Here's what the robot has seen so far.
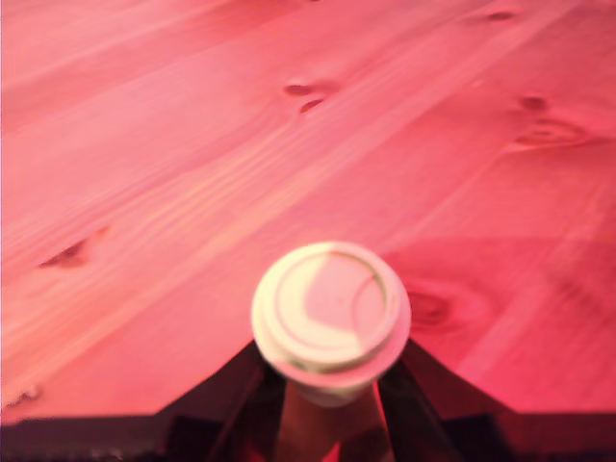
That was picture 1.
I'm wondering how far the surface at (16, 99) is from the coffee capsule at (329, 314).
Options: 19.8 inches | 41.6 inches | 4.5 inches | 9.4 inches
9.4 inches
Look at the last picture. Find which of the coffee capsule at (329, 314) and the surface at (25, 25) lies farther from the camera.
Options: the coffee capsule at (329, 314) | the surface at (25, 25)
the surface at (25, 25)
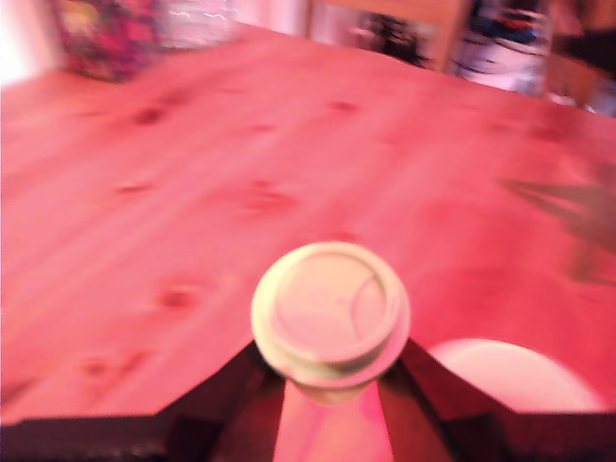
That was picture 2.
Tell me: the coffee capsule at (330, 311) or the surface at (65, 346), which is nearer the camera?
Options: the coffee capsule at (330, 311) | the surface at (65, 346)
the coffee capsule at (330, 311)
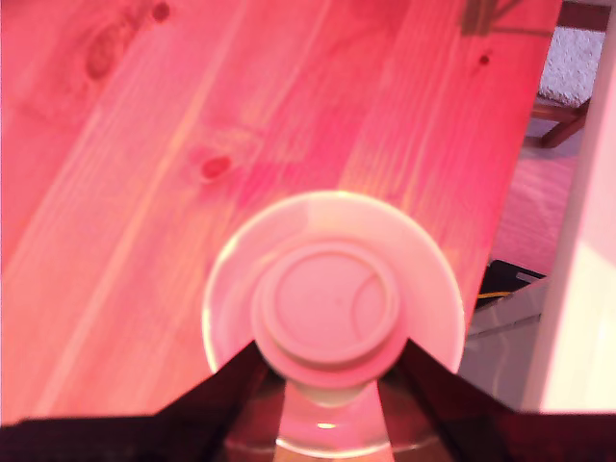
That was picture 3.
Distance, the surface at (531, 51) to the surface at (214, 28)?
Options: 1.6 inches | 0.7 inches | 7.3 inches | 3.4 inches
7.3 inches
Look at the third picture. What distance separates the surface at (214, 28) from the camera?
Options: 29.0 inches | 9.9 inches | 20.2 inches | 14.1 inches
9.9 inches
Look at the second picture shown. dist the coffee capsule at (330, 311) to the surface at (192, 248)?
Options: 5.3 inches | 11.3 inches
11.3 inches
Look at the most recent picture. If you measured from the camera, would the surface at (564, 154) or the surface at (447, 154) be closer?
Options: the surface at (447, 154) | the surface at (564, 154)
the surface at (447, 154)
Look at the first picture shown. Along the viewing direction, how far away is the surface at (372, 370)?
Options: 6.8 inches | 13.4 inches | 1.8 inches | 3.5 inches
3.5 inches
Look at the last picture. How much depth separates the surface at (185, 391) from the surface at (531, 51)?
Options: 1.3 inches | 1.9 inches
1.9 inches
